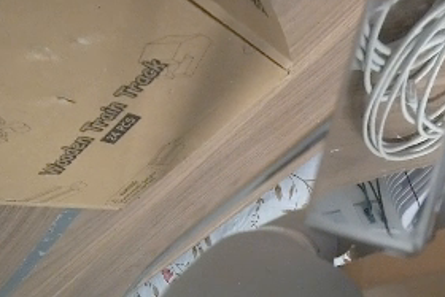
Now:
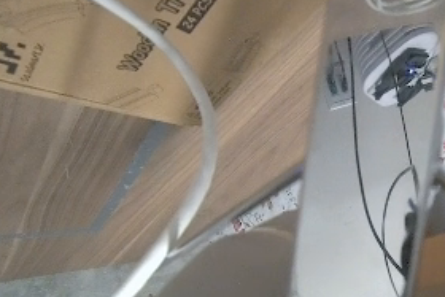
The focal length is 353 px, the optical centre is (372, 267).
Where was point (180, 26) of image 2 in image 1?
[104, 139]
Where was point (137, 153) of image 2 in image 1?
[54, 222]
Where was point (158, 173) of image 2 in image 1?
[78, 238]
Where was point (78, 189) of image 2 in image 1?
out of view
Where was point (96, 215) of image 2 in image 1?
[4, 282]
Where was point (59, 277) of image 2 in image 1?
out of view
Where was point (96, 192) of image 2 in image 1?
[5, 262]
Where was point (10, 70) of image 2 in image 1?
out of view
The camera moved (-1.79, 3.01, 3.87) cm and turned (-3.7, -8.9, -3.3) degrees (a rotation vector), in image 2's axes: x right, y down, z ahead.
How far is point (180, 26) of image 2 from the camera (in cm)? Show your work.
Same point in image 1: (104, 139)
Lens distortion: small, but non-square pixels can throw off triangulation
Estimated depth: about 20.7 cm
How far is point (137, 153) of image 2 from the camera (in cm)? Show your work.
Same point in image 1: (54, 222)
Lens distortion: small, but non-square pixels can throw off triangulation
Estimated depth: about 43.0 cm
